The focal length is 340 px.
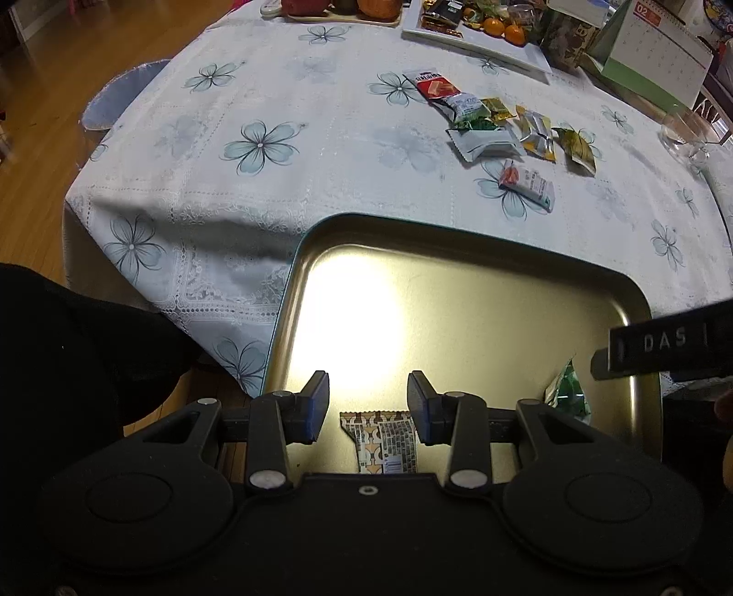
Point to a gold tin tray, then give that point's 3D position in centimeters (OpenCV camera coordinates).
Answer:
(458, 293), at (6.8, -0.4, 25.5)

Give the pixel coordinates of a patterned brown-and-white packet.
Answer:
[380, 443]

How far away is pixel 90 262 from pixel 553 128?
0.677 metres

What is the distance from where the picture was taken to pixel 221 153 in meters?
0.295

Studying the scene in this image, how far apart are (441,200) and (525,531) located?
0.284 m

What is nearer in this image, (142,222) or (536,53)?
(142,222)

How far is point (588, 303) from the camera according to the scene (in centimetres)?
26.3

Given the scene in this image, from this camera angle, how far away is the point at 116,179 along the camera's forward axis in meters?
0.277

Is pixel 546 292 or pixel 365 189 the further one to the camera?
pixel 365 189

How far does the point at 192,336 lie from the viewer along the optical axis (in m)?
0.303

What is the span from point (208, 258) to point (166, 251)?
0.160 feet

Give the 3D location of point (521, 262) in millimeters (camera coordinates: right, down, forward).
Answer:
(123, -30, 259)

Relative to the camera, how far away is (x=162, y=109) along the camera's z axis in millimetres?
320

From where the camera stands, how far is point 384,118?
1.082 ft

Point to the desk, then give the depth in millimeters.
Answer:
(274, 184), 285 millimeters

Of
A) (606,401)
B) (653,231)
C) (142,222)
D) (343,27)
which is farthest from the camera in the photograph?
(343,27)

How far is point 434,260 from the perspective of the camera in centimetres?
26.2

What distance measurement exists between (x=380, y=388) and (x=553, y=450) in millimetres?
166

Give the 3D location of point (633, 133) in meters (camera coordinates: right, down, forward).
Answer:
(0.456, -0.286, 0.407)

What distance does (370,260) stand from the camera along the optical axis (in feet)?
0.844
